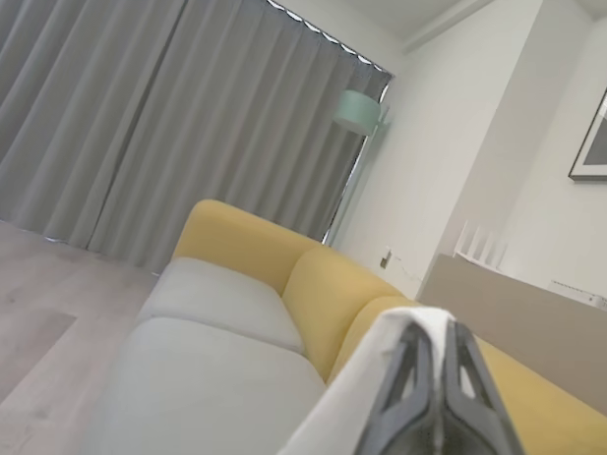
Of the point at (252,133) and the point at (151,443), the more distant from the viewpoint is the point at (252,133).
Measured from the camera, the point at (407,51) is 3.54 m away.
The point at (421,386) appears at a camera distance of 0.08 m.
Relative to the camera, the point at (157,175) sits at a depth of 3.49 m.
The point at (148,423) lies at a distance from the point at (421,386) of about 0.94 m.
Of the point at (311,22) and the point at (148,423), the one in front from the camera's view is the point at (148,423).
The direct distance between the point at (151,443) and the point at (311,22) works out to 3.18 m.
